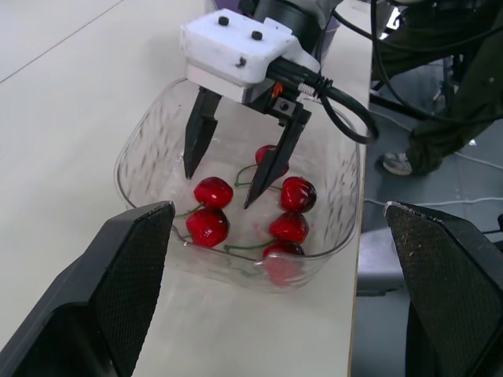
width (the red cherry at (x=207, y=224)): 30 millimeters
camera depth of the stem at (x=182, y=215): 255 millimeters
